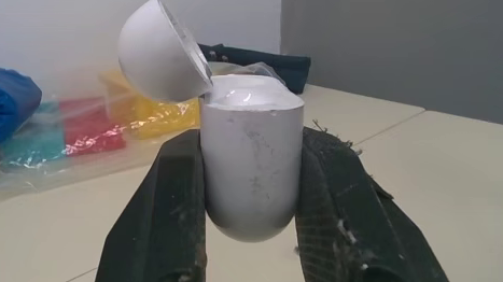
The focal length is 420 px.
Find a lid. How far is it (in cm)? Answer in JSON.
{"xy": [163, 62], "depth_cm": 7.7}
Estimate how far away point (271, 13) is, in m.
0.97
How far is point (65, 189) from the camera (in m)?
0.45
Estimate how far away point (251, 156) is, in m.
0.08
